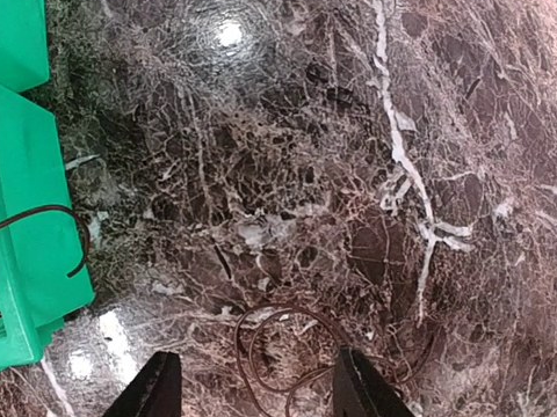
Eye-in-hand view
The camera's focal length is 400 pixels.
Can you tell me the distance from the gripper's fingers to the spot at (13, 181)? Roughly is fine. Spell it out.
one hundred ten millimetres
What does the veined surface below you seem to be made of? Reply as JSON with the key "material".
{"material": "marble"}
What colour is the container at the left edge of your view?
Bright green
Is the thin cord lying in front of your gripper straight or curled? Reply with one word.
Curled
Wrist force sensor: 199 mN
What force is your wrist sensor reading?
199 mN
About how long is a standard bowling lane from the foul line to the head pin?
It is about 18.3 metres (60 feet) long.
